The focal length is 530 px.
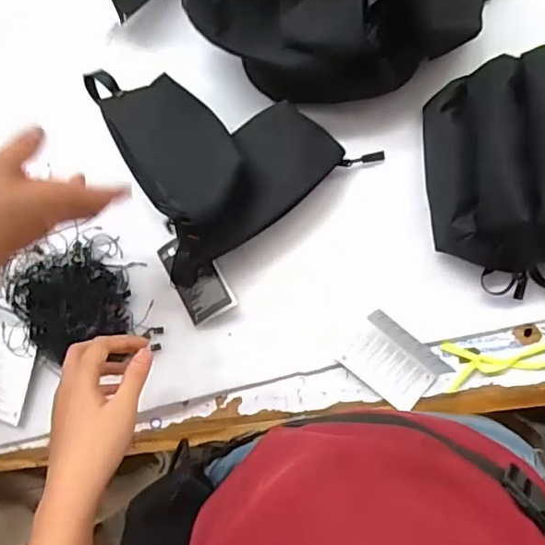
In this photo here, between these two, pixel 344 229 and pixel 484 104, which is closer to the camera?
pixel 484 104

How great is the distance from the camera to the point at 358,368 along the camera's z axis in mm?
517

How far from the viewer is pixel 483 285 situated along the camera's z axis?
0.502 m

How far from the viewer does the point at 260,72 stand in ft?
1.797

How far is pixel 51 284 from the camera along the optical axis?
1.890 feet

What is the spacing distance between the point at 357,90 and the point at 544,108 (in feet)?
0.562

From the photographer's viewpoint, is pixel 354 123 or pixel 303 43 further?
pixel 354 123

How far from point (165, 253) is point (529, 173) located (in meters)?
0.362

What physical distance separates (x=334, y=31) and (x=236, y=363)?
12.94 inches

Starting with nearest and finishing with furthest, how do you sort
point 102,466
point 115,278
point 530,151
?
1. point 102,466
2. point 530,151
3. point 115,278

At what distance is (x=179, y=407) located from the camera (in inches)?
21.80

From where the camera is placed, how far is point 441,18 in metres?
0.484

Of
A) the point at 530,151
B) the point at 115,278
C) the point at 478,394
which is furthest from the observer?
the point at 115,278

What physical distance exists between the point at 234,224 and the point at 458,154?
221mm

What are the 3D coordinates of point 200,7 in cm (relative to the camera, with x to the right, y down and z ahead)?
(-6.8, -25.4, 52.0)

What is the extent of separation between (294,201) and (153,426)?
275 millimetres

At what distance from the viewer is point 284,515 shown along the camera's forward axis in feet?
0.925

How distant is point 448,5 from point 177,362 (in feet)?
1.417

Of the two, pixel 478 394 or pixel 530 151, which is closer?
pixel 530 151

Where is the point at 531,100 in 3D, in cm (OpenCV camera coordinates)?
(22.5, -14.9, 45.0)

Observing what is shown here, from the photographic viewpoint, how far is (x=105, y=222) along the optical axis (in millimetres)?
593

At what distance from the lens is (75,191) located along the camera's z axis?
42.7 cm

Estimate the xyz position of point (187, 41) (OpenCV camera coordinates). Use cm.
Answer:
(-9.7, -26.4, 62.0)
